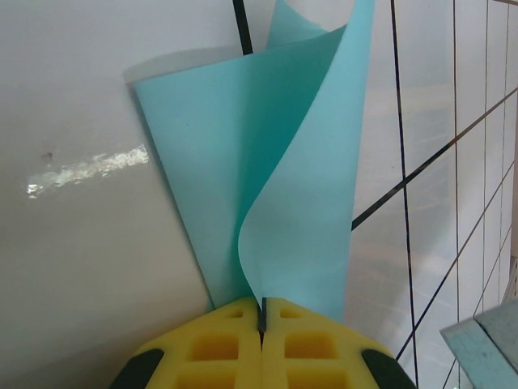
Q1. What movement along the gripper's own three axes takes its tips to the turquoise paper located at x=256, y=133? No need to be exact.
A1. left: 2 millimeters, then up: 49 millimeters, then forward: 17 millimeters

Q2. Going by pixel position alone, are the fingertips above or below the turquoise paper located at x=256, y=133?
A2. below

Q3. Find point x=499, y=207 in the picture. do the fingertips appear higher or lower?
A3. lower

